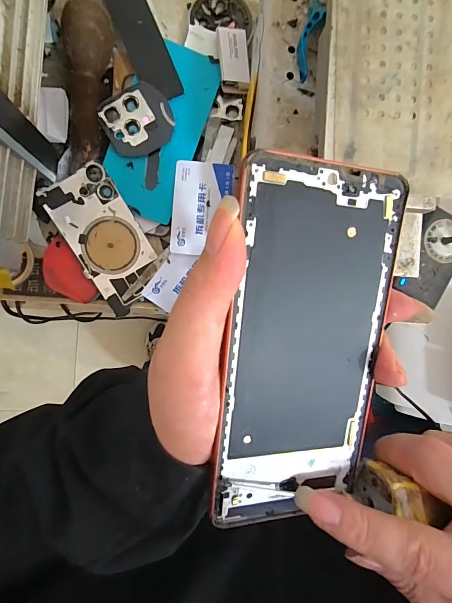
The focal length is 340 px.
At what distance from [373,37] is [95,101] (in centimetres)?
22.7

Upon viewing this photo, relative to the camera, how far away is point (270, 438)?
0.499 ft

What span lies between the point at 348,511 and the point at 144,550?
0.098m

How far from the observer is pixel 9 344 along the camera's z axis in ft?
4.507

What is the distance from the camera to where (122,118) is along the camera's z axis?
0.994 ft

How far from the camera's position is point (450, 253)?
1.041ft

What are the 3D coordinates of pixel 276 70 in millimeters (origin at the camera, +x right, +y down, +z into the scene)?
(39, -176, 256)

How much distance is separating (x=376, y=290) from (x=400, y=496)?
3.95 inches

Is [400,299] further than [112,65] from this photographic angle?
No

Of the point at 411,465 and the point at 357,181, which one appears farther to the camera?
the point at 411,465

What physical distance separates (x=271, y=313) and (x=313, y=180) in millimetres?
56

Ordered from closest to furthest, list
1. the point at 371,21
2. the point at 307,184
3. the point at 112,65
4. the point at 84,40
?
the point at 307,184
the point at 371,21
the point at 84,40
the point at 112,65

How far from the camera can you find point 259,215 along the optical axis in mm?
130

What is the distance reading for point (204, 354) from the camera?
0.130 m

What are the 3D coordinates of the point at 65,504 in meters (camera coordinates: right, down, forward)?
(-0.071, 0.090, 0.149)

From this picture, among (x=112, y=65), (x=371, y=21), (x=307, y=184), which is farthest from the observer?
(x=112, y=65)

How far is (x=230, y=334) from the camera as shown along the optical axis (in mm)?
136

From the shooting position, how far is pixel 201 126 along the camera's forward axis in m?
0.312

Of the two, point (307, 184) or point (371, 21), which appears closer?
point (307, 184)

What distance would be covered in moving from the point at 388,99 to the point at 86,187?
0.247 m

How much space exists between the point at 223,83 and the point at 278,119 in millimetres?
95

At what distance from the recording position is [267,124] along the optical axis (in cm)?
25.7

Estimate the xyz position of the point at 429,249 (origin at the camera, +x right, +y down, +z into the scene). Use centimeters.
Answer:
(19.1, -4.9, 31.6)
